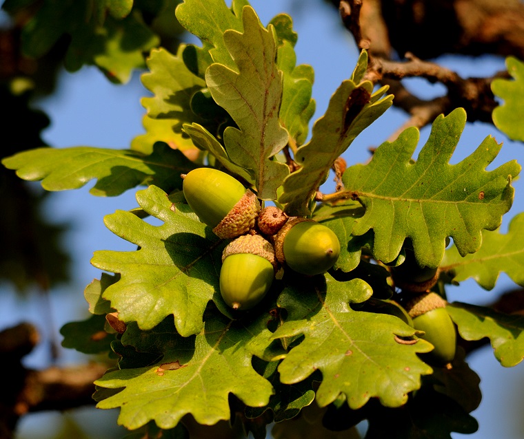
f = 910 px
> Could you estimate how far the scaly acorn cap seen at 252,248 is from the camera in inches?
11.8 inches
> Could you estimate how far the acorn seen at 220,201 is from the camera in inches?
11.8 inches
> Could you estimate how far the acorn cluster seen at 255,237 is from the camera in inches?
12.1 inches
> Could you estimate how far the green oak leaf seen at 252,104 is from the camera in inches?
12.0 inches
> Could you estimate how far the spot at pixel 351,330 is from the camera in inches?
11.5 inches
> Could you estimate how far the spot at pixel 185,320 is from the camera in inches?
11.5 inches
